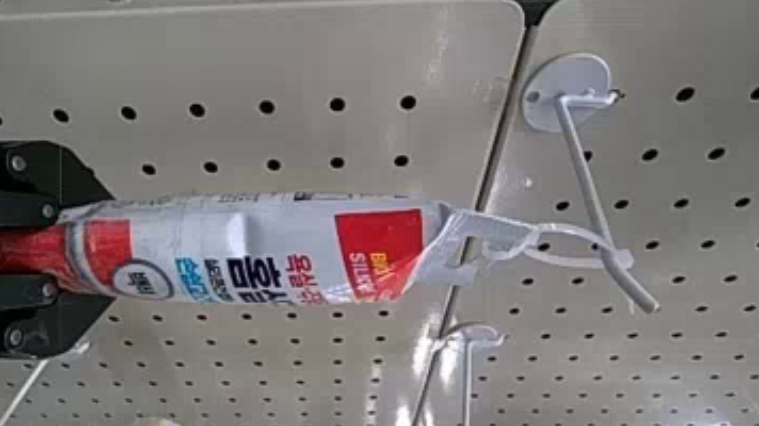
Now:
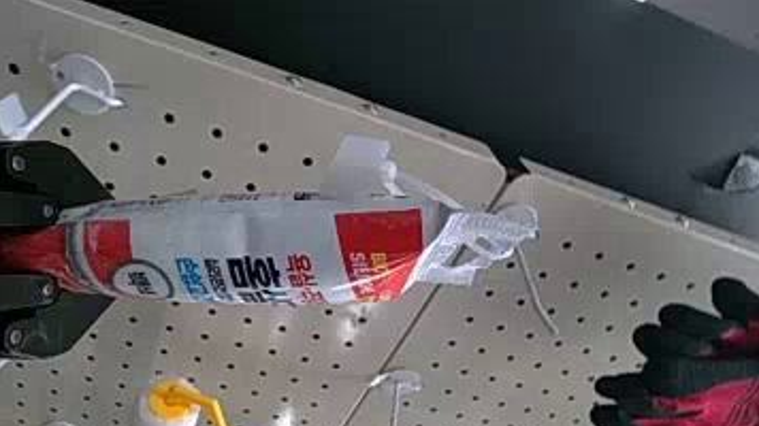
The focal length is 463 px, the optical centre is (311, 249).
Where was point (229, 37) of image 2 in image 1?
out of view
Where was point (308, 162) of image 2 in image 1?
[200, 110]
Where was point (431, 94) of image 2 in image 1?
out of view
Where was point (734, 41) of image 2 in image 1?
out of view
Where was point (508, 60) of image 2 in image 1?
out of view
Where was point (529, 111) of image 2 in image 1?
out of view
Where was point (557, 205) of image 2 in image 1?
[645, 30]
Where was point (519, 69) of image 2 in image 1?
out of view
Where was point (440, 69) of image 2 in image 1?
out of view
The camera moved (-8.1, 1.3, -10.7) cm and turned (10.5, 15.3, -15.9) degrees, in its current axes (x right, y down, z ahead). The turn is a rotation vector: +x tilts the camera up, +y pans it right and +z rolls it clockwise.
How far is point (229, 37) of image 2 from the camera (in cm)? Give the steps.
Match in image 1: out of view, so can't triangulate
Estimated depth ≈ 27.9 cm
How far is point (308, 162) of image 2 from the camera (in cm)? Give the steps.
Match in image 1: (200, 110)
Lens distortion: small
Without the rotation = (200, 110) rotated by (-10.5, -15.3, 15.9) degrees = (102, 146)
Disparity in x = 102 - 308 = -206 px
Pixels from centre = 102 - 311 = -209 px
Depth = (focal length * move right - pixels from centre * move ahead) / disparity = (463 * (-8.1) - (-209) * (-10.7)) / (-206) = (-3750.3 - 2236.3) / (-206) = -5986.6 / (-206) = 29.1 cm
